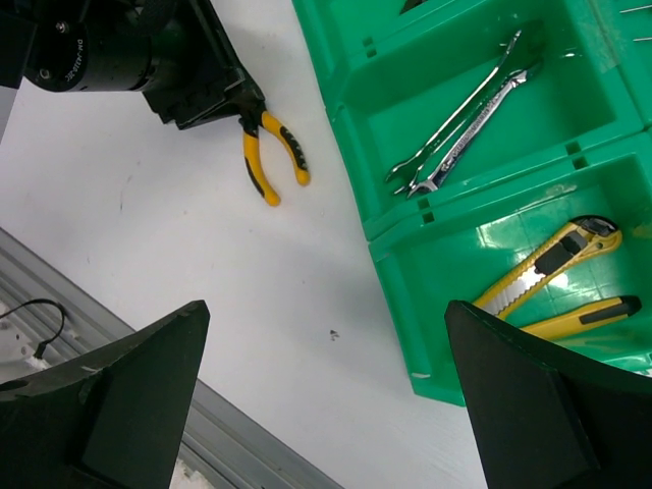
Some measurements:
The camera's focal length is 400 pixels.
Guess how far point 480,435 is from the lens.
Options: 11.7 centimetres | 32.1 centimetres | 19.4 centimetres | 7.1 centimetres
11.7 centimetres
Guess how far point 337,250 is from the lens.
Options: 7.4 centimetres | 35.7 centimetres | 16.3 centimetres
35.7 centimetres
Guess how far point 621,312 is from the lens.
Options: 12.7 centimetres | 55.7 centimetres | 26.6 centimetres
26.6 centimetres
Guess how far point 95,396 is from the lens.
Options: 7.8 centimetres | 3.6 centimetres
7.8 centimetres
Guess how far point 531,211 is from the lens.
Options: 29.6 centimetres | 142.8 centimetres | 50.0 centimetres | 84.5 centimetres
29.6 centimetres
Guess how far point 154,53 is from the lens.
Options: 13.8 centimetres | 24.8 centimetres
24.8 centimetres
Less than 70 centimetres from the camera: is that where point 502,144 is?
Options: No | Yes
Yes
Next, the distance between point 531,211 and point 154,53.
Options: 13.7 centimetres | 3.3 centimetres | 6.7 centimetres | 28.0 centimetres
28.0 centimetres
